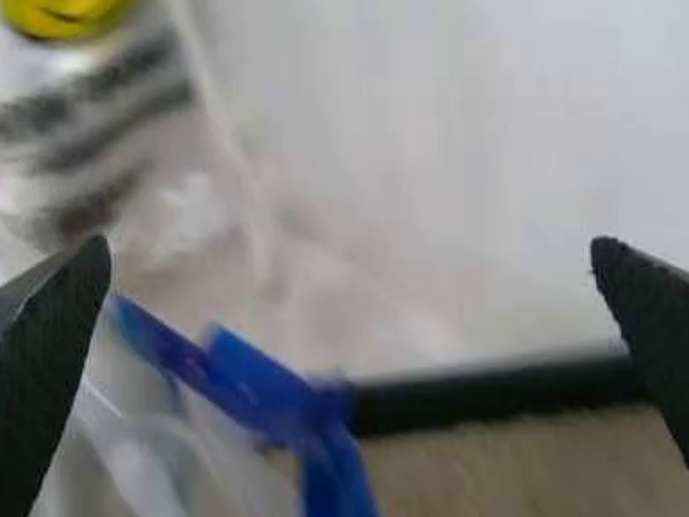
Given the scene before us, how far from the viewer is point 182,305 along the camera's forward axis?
0.489 meters

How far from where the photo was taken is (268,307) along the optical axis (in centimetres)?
49.2

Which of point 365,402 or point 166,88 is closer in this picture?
point 166,88

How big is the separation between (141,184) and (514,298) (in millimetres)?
301

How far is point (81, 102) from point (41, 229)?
0.083 meters

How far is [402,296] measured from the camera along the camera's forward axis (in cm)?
48.4

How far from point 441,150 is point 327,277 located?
12.0cm

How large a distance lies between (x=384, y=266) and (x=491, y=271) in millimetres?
84

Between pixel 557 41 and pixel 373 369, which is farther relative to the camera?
pixel 373 369

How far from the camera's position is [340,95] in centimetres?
41.7

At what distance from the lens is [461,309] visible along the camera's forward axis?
48.8 cm

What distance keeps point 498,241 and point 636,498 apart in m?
0.177

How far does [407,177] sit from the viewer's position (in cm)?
44.1

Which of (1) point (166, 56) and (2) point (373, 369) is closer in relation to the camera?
(1) point (166, 56)

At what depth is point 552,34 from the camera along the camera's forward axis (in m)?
0.397

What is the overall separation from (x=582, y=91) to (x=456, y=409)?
22.6 cm

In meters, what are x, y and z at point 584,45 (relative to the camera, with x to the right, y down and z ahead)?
(0.158, -0.107, 0.399)

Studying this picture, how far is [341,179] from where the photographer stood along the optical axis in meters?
0.444

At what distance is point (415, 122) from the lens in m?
0.424

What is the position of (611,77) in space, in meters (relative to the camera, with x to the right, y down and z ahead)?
(0.179, -0.092, 0.408)

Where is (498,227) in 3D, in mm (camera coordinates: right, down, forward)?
(116, -18, 455)
